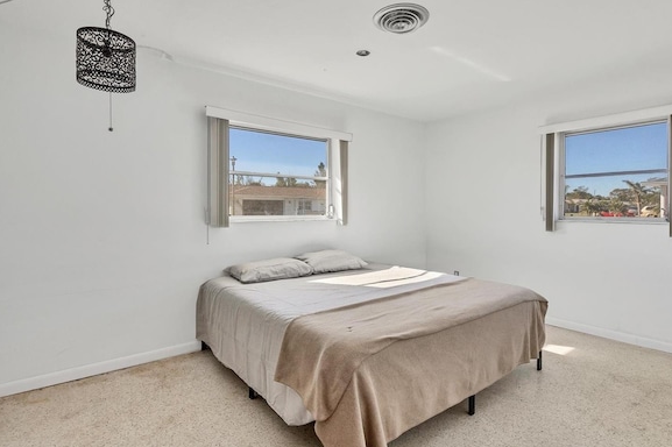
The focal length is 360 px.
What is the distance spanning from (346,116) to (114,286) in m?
2.81

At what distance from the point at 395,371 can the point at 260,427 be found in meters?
0.89

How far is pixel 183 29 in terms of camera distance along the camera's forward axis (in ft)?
8.19

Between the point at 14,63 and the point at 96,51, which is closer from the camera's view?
the point at 96,51

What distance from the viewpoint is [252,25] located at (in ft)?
7.92

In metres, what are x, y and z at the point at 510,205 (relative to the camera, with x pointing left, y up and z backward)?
(-2.00, 0.21, -4.10)

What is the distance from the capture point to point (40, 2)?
2.18 m

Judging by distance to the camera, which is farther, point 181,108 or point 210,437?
point 181,108

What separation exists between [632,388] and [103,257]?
3.85m

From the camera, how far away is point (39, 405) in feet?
7.57

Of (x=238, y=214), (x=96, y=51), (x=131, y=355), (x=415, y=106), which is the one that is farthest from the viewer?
(x=415, y=106)

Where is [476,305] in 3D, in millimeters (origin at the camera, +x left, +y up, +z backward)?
(-895, -519, -2289)

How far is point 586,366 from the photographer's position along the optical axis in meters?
2.78

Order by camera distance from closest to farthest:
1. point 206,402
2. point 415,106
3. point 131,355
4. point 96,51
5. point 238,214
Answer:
point 96,51 → point 206,402 → point 131,355 → point 238,214 → point 415,106

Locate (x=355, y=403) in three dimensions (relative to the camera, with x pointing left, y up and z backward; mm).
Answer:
(-86, -768, -1560)

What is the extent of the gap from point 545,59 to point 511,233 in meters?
1.90

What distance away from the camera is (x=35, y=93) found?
2.50 meters

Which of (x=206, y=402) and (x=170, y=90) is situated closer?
(x=206, y=402)

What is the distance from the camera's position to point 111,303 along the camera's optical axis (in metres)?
2.78

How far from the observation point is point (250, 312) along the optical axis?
7.73 ft

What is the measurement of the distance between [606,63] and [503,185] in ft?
5.02

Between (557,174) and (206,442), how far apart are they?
3.88 meters

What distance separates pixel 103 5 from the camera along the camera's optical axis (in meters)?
2.21
